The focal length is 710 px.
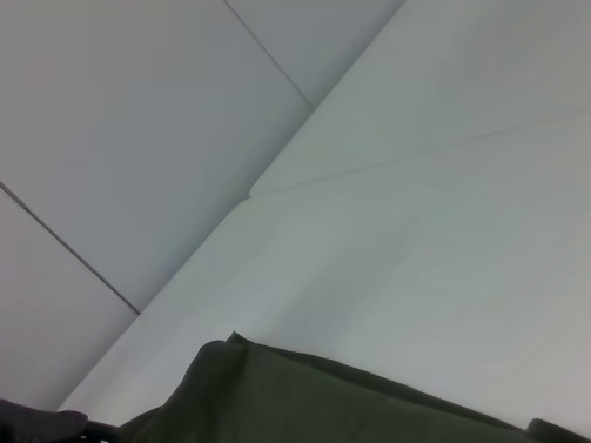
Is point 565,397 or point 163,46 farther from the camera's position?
point 163,46

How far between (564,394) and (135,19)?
73.6 centimetres

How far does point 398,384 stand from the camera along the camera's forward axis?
0.412 meters

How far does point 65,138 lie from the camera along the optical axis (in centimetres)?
85.0

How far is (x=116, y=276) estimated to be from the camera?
2.878ft

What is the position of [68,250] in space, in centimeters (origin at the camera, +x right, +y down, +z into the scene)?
(-27.0, 3.5, 84.9)

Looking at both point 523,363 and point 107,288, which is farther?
point 107,288

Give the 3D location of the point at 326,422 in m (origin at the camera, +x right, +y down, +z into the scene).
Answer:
(0.018, 0.115, 0.411)

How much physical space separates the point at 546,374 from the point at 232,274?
1.461 ft

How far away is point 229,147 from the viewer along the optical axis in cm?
96.2

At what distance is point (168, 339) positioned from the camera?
28.80 inches

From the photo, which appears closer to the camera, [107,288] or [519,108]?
[519,108]

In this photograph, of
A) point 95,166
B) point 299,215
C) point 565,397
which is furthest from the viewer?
point 95,166

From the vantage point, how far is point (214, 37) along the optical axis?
956 mm

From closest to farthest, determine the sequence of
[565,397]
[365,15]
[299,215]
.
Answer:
[565,397] < [299,215] < [365,15]

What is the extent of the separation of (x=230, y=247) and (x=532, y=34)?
0.389 metres

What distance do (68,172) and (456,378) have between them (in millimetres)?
604

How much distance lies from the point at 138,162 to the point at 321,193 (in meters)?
0.273

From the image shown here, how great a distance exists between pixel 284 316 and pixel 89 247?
0.369 meters

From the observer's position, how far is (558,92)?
1.820 feet

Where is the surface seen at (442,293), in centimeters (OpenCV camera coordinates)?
(9.4, 4.6, 45.6)

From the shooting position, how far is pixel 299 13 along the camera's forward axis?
102.6 cm

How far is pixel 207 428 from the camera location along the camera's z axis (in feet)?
1.634
